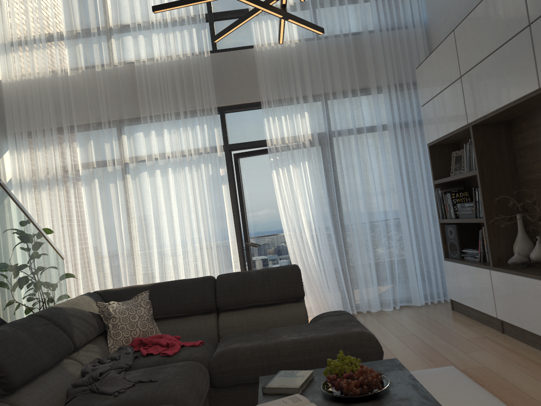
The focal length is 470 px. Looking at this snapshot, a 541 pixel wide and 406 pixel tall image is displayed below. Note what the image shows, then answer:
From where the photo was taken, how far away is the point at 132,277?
5.05 metres

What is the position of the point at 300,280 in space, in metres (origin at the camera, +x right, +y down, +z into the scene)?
(0.22, 0.57, 3.45)

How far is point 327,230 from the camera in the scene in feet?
16.6

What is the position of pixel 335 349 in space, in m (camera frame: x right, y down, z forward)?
(0.37, 0.83, 2.66)

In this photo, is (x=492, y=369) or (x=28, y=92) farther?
(x=28, y=92)

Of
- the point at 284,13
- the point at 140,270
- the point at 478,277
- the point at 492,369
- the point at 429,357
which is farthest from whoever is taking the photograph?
the point at 140,270

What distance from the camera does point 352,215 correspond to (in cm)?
516

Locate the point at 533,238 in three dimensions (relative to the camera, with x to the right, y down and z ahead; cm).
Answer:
(206, 28, 366)

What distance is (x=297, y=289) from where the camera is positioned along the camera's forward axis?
11.1 feet

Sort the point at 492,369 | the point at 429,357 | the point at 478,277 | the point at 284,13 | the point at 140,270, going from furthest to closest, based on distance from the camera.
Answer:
the point at 140,270, the point at 478,277, the point at 429,357, the point at 492,369, the point at 284,13

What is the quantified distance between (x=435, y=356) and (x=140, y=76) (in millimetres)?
4004

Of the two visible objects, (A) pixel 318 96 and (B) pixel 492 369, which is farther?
(A) pixel 318 96

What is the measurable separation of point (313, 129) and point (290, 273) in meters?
2.09

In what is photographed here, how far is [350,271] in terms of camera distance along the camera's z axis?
5.18m

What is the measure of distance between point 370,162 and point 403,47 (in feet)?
4.42

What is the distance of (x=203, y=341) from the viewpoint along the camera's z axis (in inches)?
116

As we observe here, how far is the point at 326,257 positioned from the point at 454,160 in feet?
5.37

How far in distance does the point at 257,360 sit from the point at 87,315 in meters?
1.19

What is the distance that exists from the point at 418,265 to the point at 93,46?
168 inches

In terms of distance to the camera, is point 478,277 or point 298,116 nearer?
point 478,277

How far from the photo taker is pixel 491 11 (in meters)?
3.22

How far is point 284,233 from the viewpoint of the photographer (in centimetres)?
496

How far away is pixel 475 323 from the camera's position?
4099 mm
